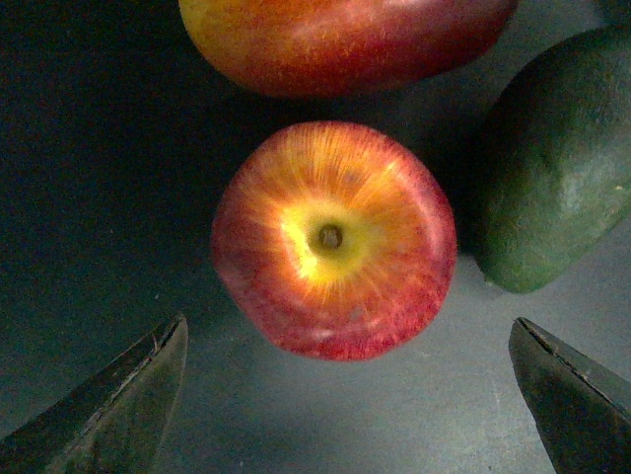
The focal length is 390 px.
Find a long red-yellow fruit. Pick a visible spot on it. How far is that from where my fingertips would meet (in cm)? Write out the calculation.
Where the fingertips would meet: at (346, 329), depth ≈ 10.0 cm
Long red-yellow fruit: at (345, 40), depth ≈ 10.9 cm
Ahead = object depth − fingertip depth = 10.9 − 10.0 = 0.9 cm
Right of the fingertips ≈ 0.1 cm
Down from the fingertips ≈ -7.8 cm
Straight-line distance = √(ahead² + right² + down²) = √(0.9² + 0.1² + (-7.8)²) = 7.9 cm
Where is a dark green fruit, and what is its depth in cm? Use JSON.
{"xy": [557, 168], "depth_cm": 12.0}
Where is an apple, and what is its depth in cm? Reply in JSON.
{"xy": [334, 238], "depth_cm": 10.9}
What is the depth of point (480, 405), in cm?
17.2
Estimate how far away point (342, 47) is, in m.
0.111
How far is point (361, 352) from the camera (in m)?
0.110
